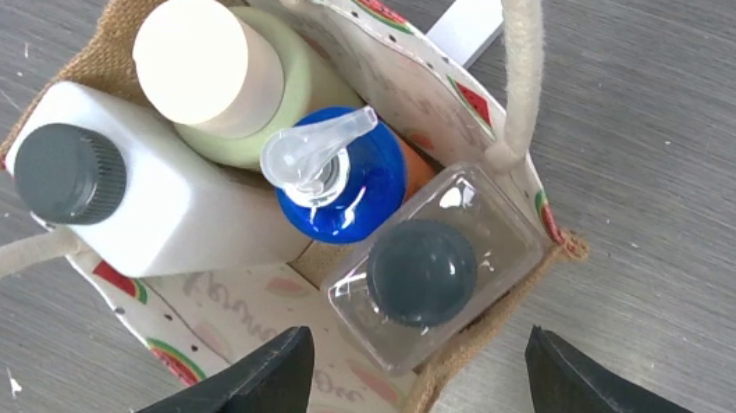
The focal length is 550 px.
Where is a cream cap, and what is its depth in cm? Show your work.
Pixel: (209, 73)
Endpoints: (169, 117), (244, 23)
Apparent size = sqrt((244 - 169)**2 + (117 - 23)**2) = 120 px
Real size ~ 4.6 cm
Distance from the camera = focal length * real size / apparent size = 550 * 4.6 / 120 = 21.1 cm
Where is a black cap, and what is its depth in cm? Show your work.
Pixel: (70, 177)
Endpoints: (70, 125), (70, 223)
Apparent size = 223 - 125 = 98 px
Real size ~ 3.4 cm
Distance from the camera = focal length * real size / apparent size = 550 * 3.4 / 98 = 19.1 cm
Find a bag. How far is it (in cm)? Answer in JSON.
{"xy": [201, 323], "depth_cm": 25.7}
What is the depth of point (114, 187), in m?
0.196
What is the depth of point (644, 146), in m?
0.330
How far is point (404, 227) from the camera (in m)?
0.174
